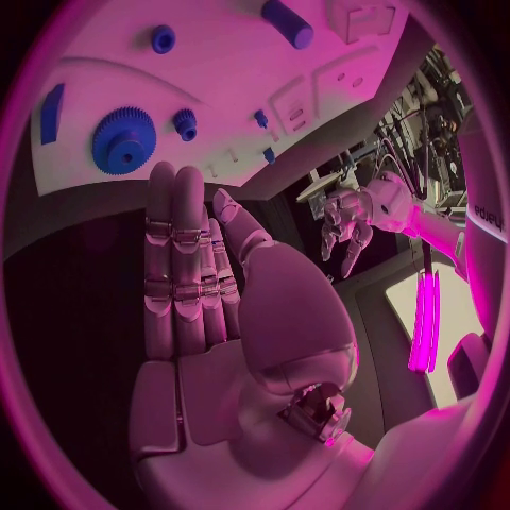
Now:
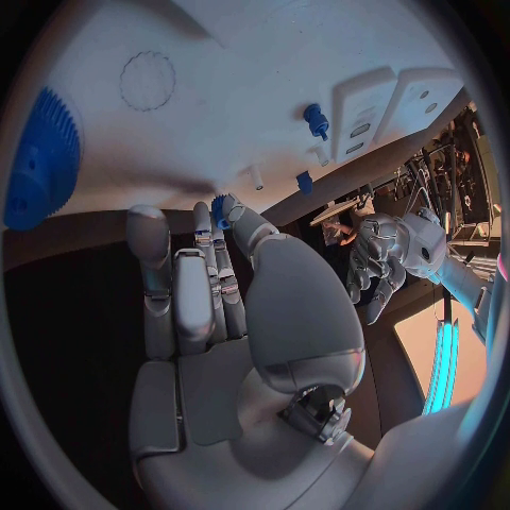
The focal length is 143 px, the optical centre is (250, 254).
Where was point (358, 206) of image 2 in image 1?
[342, 178]
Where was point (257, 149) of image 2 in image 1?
[232, 139]
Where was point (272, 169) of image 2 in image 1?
[244, 149]
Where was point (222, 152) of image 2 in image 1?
[213, 143]
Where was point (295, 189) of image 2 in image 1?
[266, 162]
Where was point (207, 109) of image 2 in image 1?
[206, 125]
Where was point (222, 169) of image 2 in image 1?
[213, 152]
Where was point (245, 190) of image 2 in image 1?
[228, 165]
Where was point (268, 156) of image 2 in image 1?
[239, 142]
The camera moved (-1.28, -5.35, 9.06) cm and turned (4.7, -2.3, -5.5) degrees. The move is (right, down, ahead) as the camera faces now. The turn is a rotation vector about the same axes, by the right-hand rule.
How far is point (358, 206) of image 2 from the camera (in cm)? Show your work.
Match in image 1: (342, 178)
Lens distortion: too large to triangulate
Depth ~ 125.1 cm
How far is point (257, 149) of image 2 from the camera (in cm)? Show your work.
Match in image 1: (232, 139)
Lens distortion: too large to triangulate
Depth ~ 10.2 cm
